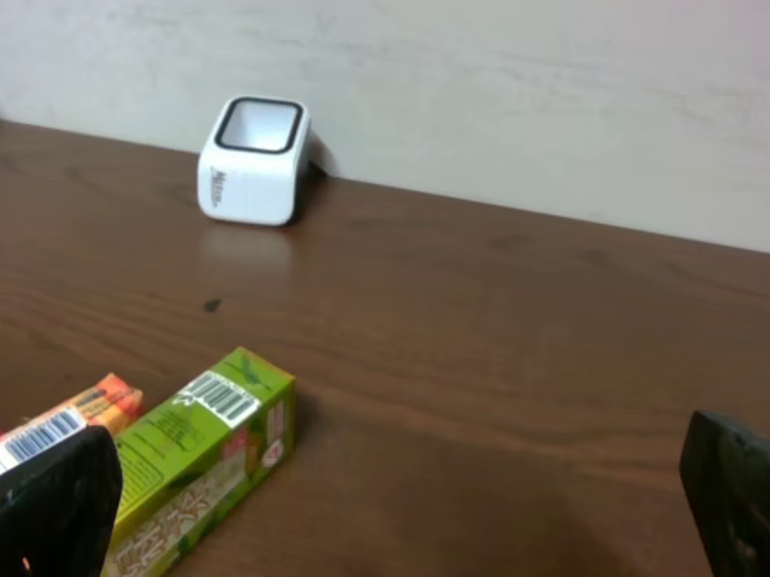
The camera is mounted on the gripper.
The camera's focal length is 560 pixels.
Q: After a horizontal flip (left swapped with right), which half of the image would the orange packet at column 105, row 405 be in, left or right?
A) left B) right
A: B
Q: If the robot kept only the left half of the image, would the orange packet at column 105, row 405 still be visible?
A) no B) yes
A: B
